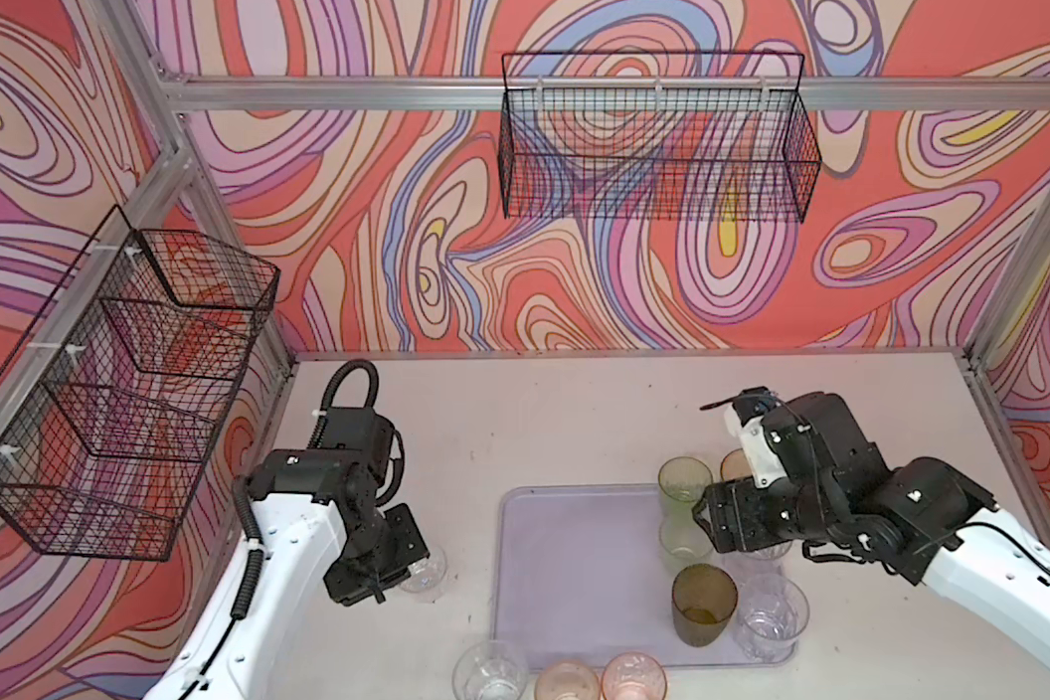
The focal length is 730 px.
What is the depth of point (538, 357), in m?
1.260
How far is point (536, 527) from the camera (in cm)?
101.6
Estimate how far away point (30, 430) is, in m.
0.672
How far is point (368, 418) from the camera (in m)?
0.672
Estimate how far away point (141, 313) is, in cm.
76.5
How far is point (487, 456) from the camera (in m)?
1.102
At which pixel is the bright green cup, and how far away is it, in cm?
(684, 477), 98.0 cm
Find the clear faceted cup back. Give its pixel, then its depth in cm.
(776, 615), 92.0 cm
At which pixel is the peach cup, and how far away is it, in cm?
(568, 692), 86.2 cm
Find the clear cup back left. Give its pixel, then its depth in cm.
(493, 673), 86.9 cm
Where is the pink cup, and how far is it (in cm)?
(633, 684), 87.0 cm
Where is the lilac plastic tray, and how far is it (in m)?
(579, 572), 0.963 m
